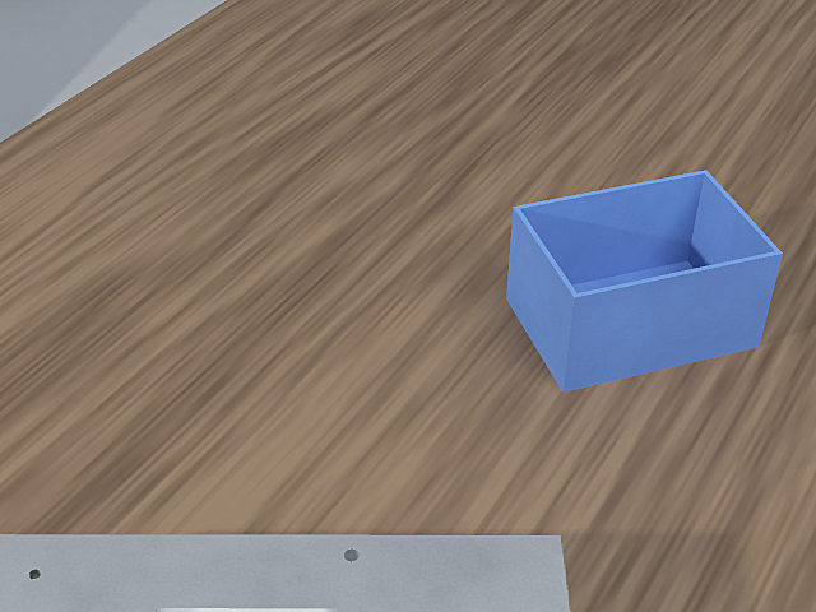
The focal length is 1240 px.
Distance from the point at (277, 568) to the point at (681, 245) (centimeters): 29.0
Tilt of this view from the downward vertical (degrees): 50
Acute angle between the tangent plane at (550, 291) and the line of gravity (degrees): 0
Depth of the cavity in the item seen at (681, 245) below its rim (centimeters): 5.4
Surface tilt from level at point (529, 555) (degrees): 0
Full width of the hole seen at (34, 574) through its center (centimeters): 0.4
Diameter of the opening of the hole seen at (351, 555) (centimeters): 0.5
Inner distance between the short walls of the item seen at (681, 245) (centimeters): 9.6
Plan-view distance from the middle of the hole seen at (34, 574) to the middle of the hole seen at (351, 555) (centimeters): 11.1
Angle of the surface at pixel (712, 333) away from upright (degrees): 0
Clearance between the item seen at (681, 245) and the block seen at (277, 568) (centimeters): 11.5
